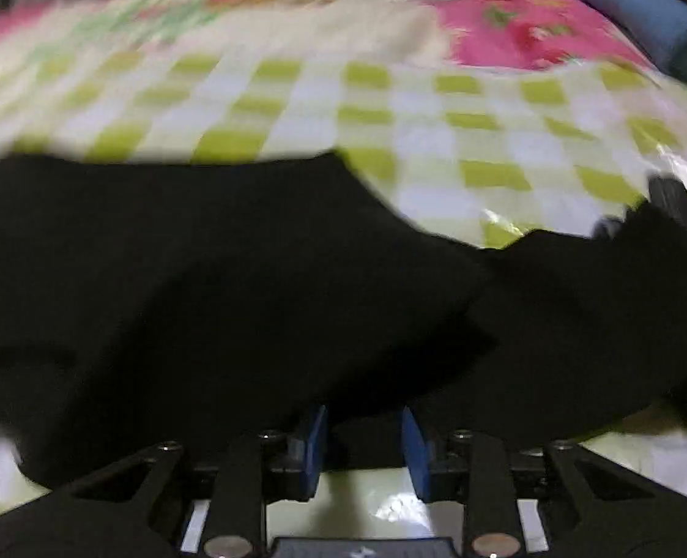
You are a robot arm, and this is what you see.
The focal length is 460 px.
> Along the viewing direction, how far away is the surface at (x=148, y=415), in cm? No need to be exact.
16 cm
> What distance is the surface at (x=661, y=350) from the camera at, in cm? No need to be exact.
15 cm
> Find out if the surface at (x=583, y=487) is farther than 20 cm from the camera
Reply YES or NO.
NO
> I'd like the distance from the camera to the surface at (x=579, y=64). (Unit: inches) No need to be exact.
19 in
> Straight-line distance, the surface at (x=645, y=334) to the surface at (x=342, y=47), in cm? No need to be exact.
56 cm
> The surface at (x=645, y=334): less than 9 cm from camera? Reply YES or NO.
NO
